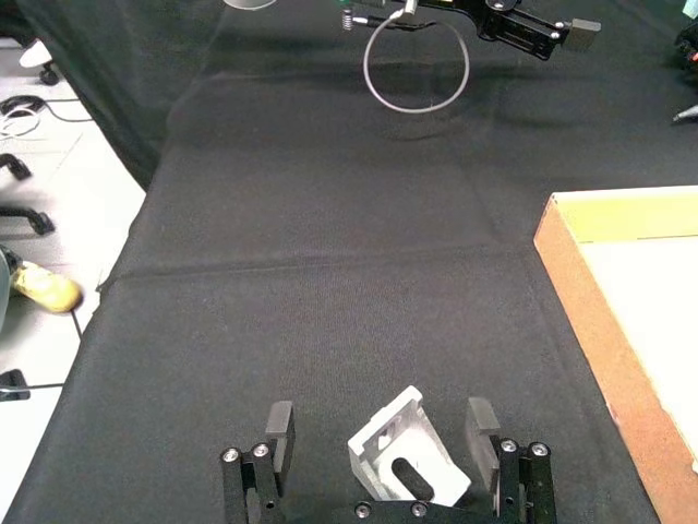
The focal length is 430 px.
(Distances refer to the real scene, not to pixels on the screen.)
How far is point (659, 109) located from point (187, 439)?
0.464 m

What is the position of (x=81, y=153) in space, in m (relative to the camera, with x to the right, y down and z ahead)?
(-1.003, -0.412, 1.599)

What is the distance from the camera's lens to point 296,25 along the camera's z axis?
53.1 centimetres

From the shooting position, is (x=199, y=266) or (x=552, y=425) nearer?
(x=552, y=425)

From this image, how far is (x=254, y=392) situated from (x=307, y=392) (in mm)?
27

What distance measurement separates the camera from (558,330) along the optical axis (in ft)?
0.784

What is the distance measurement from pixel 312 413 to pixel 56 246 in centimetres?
139.3

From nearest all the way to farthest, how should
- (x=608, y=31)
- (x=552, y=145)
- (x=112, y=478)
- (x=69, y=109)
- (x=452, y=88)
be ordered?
1. (x=112, y=478)
2. (x=552, y=145)
3. (x=452, y=88)
4. (x=608, y=31)
5. (x=69, y=109)

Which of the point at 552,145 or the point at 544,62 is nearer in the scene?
the point at 552,145

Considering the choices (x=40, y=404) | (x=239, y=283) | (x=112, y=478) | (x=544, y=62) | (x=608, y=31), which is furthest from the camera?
(x=40, y=404)

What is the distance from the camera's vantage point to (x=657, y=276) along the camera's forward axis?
261 millimetres

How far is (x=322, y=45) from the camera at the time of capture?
49.4cm

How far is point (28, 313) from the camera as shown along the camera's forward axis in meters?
1.127

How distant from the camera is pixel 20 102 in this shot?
1.859m

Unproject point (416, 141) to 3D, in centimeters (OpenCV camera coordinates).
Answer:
(5.7, -10.3, 36.3)

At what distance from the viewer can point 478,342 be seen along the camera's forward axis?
23.6cm

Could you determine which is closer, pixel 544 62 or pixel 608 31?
pixel 544 62

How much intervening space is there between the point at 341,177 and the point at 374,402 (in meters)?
0.181

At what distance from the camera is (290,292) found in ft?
0.857

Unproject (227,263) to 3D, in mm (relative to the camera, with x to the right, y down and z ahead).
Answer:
(-78, 0, 277)

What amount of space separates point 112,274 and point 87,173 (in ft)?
4.908

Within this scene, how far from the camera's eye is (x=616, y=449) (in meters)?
0.197

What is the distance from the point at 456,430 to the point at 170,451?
13.5 centimetres
